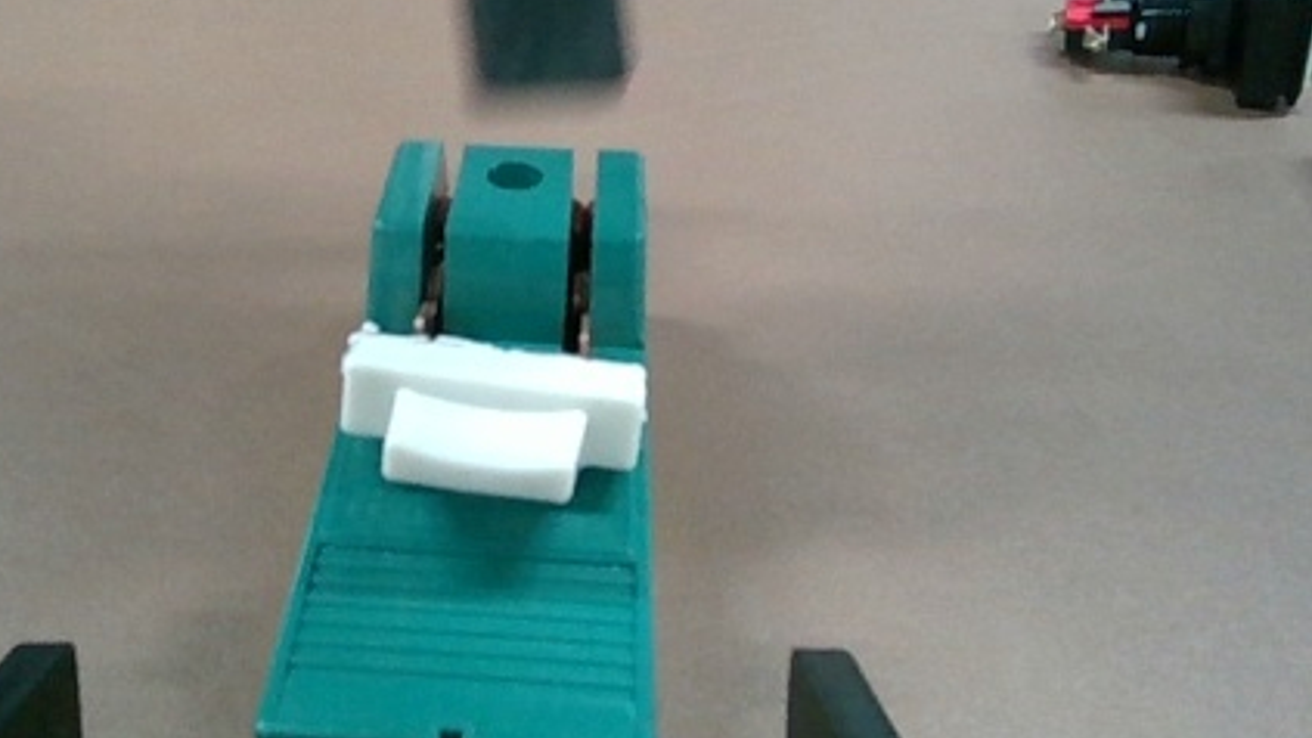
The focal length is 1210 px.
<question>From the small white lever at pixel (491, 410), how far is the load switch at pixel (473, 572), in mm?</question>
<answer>21</answer>
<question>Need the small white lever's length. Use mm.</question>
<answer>39</answer>
